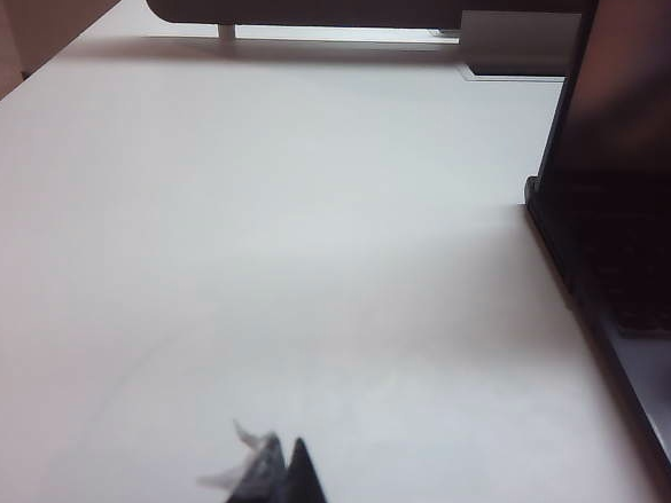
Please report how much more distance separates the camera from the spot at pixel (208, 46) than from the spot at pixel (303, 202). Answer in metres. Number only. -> 0.315
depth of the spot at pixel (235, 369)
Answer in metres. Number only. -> 0.266
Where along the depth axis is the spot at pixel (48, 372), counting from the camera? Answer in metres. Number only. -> 0.262
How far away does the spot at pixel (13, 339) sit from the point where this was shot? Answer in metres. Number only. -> 0.280
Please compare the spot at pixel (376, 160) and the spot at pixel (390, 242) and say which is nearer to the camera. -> spot at pixel (390, 242)
